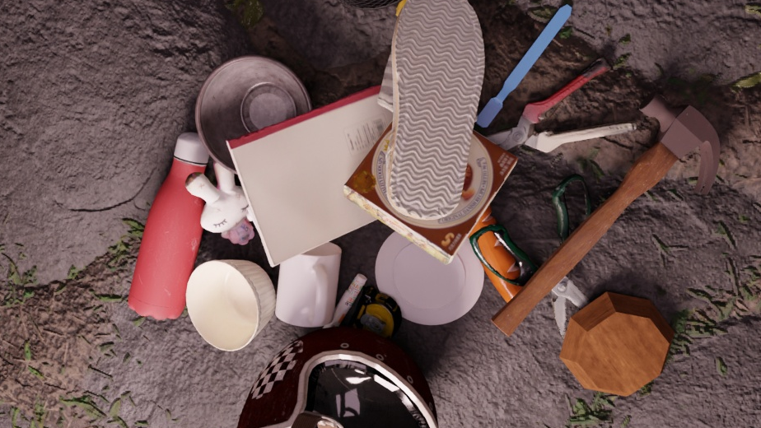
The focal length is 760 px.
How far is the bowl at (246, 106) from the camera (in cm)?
92.0
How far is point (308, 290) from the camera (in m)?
0.885
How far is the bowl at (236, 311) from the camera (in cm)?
95.9
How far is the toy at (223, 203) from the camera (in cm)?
95.0
